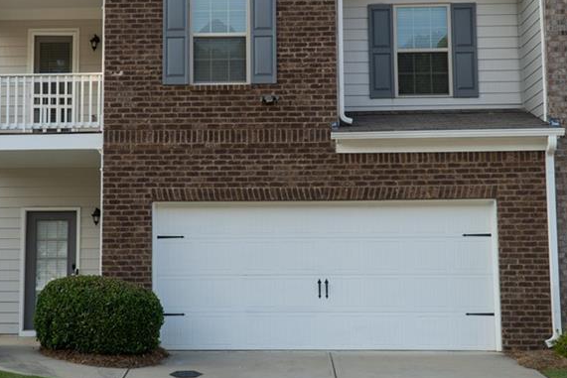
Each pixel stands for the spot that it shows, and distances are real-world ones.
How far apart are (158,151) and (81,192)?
3.29 meters

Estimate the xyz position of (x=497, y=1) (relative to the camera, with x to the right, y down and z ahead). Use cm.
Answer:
(335, -294, 1386)

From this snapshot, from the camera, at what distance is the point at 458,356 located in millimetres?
11959

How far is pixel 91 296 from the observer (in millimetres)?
10960

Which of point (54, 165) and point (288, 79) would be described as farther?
point (54, 165)

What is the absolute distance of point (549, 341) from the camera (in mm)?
12047

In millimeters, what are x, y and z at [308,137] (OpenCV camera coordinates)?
(348, -734, 12414)

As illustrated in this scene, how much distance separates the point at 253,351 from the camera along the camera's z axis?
12239 millimetres

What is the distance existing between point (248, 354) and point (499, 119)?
4917 mm

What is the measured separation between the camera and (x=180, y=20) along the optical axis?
12469 millimetres

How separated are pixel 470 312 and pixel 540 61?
147 inches

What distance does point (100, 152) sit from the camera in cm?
1245

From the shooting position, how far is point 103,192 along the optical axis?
40.2 feet

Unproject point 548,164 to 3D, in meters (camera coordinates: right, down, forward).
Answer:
(3.63, -0.35, 12.32)

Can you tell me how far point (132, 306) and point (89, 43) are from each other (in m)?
6.04

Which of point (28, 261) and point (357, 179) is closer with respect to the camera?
point (357, 179)

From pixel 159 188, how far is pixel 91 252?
3.34 metres

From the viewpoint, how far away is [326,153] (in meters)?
12.4

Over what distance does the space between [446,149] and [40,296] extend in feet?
19.5

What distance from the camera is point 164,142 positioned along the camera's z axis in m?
12.4
